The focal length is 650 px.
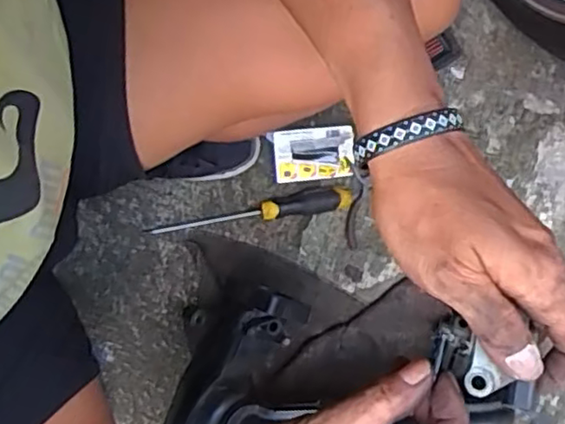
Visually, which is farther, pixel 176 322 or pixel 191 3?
pixel 176 322

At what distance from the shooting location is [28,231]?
0.424 meters

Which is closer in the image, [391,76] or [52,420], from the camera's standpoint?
[391,76]

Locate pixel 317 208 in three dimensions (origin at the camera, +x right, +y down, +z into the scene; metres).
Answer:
(0.043, -0.004, 0.801)

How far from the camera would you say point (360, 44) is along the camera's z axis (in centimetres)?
30.9

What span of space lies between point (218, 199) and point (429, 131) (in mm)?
527

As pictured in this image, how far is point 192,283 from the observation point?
0.803 meters

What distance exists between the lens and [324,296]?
2.681 feet

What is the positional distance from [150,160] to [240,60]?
0.445ft

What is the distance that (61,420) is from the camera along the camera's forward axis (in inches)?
18.33

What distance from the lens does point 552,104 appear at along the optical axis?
857 millimetres

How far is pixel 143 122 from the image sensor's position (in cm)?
47.1

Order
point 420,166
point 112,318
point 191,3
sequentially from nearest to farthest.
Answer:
1. point 420,166
2. point 191,3
3. point 112,318

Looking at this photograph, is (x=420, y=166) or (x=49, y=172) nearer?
(x=420, y=166)

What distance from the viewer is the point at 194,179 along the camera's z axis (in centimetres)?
79.8

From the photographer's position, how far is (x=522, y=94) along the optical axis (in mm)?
853

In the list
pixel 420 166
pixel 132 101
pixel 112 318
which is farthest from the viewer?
pixel 112 318

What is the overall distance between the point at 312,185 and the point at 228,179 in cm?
10.5

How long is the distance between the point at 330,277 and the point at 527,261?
0.549 m

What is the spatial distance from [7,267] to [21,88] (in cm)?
12.3

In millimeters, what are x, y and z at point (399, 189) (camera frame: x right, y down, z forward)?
(53, -10, 294)

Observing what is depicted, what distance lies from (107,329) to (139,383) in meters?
0.078

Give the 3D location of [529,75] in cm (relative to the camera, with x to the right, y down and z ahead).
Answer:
(32.9, -18.2, 85.9)
